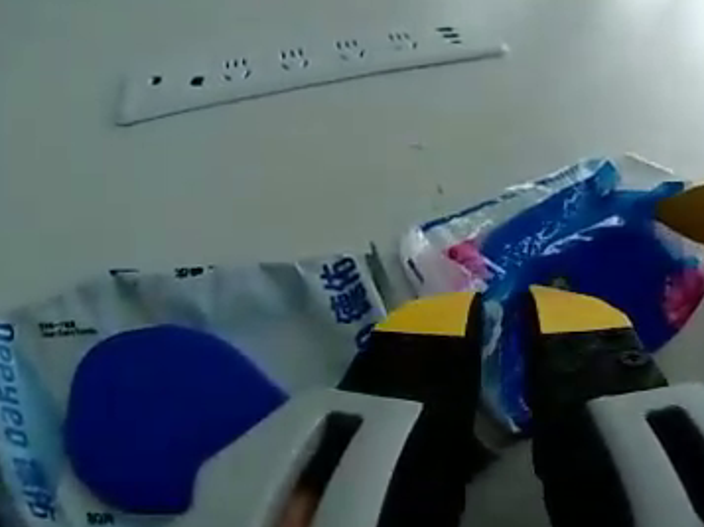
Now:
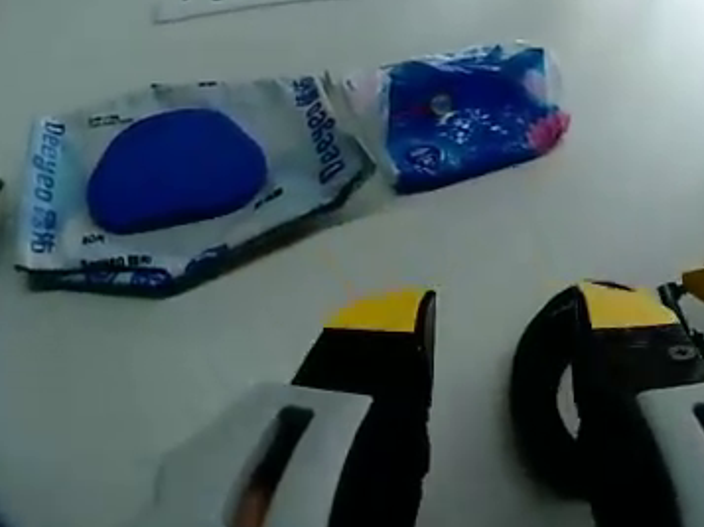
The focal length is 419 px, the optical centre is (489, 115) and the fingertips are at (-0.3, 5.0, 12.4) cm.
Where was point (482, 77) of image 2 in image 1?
[608, 242]
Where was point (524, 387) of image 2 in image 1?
out of view
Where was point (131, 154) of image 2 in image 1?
[106, 390]
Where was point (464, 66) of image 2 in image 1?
[583, 227]
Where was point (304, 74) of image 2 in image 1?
[339, 252]
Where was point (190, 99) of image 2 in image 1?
[167, 300]
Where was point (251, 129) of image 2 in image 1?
[261, 355]
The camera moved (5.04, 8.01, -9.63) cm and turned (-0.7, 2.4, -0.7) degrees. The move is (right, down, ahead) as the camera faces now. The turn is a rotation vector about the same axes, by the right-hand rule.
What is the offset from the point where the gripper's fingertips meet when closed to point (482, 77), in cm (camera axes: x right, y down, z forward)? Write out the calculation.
In image 1: (608, 242)
Lens distortion: small
Without the rotation = (608, 242) rotated by (0.7, -2.4, 0.7) degrees = (587, 236)
Disparity in y = 236 - 77 = 159 px
Pixels from centre = 236 - 115 = 121 px
Depth = (focal length * move down - pixels from centre * move ahead) / disparity = (419 * 8.01 - 121 * (-9.63)) / 159 = (3356.19 - (-1165.23)) / 159 = 4521.42 / 159 = 28.4 cm
Right of the camera = (x - centre x) * depth / focal length = (482 - 489) * 28.4 / 419 = -0.5 cm
Down from the camera = (y - centre y) * depth / focal length = (77 - 115) * 28.4 / 419 = -2.6 cm
From the fingertips = (right, down, depth) - fingertips = (-0.5, -2.6, 28.4) - (-0.3, 5.0, 12.4) = (-0.2, -7.6, 16.0) cm
Would closing now pinch that exact spot? no
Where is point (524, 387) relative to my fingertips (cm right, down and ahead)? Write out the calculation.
In image 1: out of view, so can't triangulate
Estimated depth: about 15.2 cm
Right of the camera: about 1.5 cm
Down from the camera: about 11.7 cm
From the fingertips = (right, down, depth) - fingertips = (1.5, 11.7, 15.2) - (-0.3, 5.0, 12.4) = (1.8, 6.7, 2.8) cm
Would closing now pinch that exact spot? no
